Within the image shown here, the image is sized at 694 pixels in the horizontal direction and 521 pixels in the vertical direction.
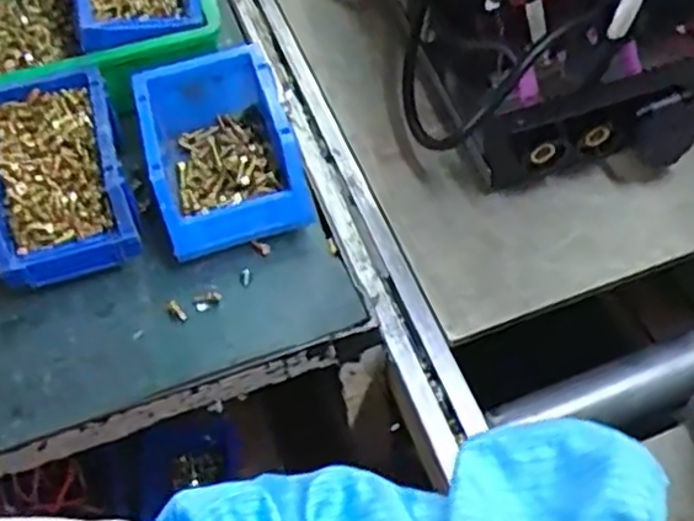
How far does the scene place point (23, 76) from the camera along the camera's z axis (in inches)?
25.72

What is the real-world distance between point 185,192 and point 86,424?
0.622 ft

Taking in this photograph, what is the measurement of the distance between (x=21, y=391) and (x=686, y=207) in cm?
51.2

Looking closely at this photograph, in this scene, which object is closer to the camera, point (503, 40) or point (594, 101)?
point (594, 101)

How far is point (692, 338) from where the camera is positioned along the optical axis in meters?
0.582

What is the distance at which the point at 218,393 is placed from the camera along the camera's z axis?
22.34 inches

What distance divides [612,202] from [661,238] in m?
0.049

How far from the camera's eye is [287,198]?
59.6 centimetres

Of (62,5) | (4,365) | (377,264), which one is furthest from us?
(62,5)

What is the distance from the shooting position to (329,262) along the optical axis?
606 millimetres

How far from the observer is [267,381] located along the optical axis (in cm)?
57.7

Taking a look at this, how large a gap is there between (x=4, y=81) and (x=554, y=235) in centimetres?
46.3

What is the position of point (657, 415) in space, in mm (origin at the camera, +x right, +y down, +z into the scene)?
(220, 110, 568)

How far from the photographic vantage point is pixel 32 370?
1.850ft

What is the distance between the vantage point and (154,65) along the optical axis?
25.35 inches

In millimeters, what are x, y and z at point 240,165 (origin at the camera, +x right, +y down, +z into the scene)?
(-86, -77, 639)

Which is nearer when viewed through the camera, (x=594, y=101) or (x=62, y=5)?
(x=594, y=101)

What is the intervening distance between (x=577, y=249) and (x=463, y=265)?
0.290 ft

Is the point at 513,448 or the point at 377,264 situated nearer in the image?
the point at 513,448

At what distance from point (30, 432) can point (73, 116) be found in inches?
9.65

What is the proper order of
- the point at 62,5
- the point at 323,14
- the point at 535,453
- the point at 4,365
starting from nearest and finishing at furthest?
the point at 535,453 < the point at 4,365 < the point at 62,5 < the point at 323,14

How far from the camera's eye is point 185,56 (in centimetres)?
64.9

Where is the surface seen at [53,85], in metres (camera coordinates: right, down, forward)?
(-0.239, -0.143, 0.642)
